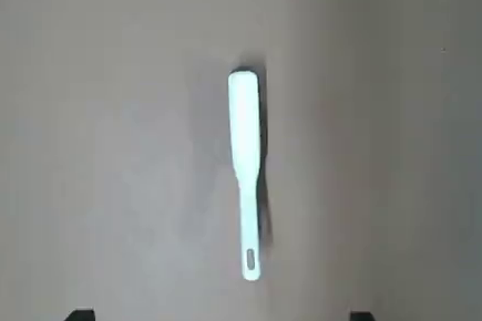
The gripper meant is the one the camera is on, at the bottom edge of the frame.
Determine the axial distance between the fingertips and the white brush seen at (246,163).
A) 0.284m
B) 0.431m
B

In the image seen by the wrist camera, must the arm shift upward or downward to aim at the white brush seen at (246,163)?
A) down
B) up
B

